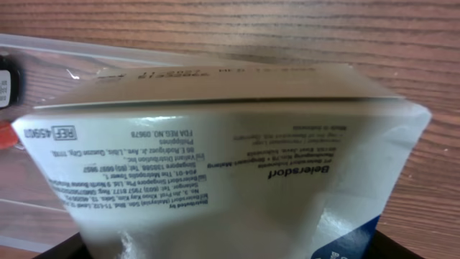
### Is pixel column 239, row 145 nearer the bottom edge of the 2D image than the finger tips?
no

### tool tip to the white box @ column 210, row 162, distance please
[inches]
~2.1 in

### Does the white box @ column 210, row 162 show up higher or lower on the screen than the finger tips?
higher

